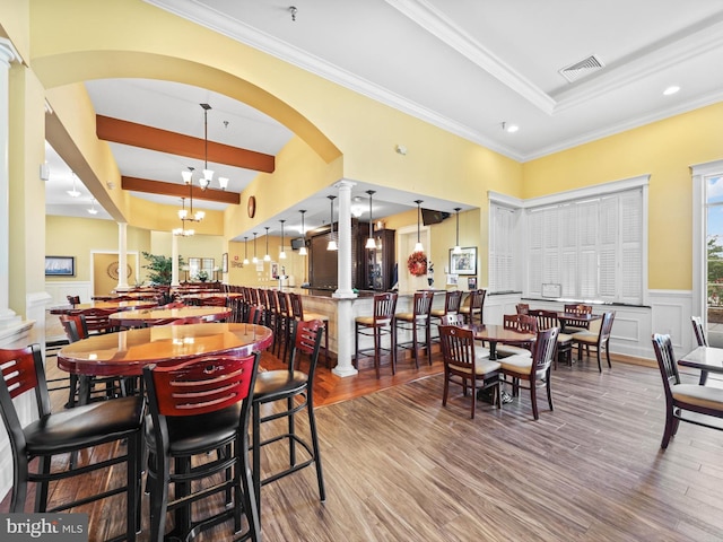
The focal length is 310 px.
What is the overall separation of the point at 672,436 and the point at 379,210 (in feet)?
22.0

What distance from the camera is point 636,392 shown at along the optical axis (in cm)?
335

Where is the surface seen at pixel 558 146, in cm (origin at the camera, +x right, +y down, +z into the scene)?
(354, -224, 560)

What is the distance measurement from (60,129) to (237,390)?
380 centimetres

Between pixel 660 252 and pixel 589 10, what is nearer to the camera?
pixel 589 10

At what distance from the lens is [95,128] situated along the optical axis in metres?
4.56

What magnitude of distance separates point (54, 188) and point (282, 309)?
7624mm

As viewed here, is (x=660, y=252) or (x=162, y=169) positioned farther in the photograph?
(x=162, y=169)

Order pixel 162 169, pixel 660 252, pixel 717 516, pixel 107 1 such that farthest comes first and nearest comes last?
pixel 162 169 → pixel 660 252 → pixel 107 1 → pixel 717 516

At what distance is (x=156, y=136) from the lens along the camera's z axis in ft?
16.6

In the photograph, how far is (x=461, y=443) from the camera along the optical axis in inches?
92.8

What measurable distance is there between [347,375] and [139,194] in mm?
8688

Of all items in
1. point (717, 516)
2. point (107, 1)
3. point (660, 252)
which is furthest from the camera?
point (660, 252)

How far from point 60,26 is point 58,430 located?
2.90 meters

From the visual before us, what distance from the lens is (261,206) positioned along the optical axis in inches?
286

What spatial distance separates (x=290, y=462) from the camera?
6.86 feet

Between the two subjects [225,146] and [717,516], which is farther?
[225,146]

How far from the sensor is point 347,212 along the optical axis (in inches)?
157

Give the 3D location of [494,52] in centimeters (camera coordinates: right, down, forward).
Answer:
(149, -245, 349)

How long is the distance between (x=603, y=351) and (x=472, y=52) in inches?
193

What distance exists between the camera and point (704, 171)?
4.18m

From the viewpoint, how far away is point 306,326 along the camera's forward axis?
2.09 metres

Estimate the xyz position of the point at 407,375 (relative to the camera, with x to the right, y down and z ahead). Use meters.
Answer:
(0.57, 1.31, 3.90)
